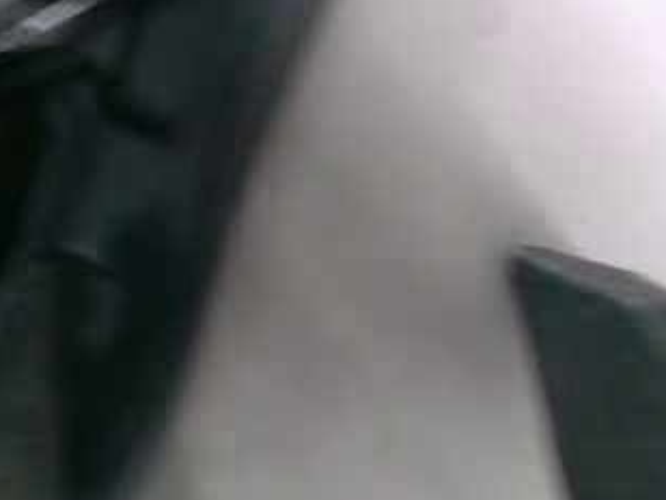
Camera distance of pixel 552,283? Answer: Roughly 9.5 centimeters.
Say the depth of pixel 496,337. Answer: Pixel 496,337 sits about 10.4 centimeters away.
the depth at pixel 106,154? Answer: About 9.0 centimeters from the camera.
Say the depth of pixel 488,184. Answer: 10.3 centimeters, roughly.
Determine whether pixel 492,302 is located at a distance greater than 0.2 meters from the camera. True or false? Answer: false
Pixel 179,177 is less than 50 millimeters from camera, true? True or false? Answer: false
